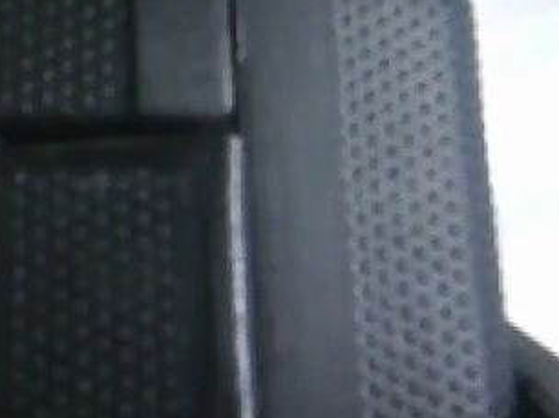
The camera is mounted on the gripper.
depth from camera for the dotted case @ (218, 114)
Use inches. Close to 3.4 inches.
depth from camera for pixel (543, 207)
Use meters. Maybe 0.473 meters.
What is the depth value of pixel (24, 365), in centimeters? Somewhere near 7.8 centimeters.
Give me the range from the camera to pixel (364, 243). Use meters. Pixel (364, 243) sits about 0.088 meters away.
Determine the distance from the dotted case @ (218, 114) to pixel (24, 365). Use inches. 1.1 inches or so.
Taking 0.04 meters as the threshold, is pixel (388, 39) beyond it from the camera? yes
